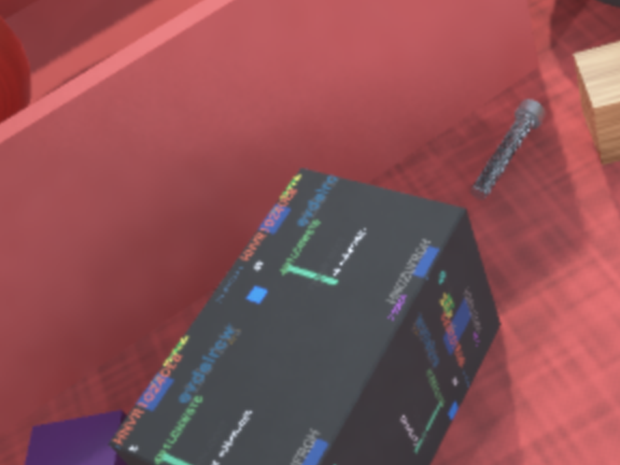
(1) I'd like the distance from the camera to the box at <319, 382>. In millimeters, please. Roughly is fine.
Solution: 300
(2) does the bolt at <509, 147> sit further than 320 mm away from the lens
Yes or no?
Solution: yes
(3) What is the Euclidean distance between the bolt at <509, 147> and the box at <319, 382> (millimeters)? Roughly is fine.
Solution: 168
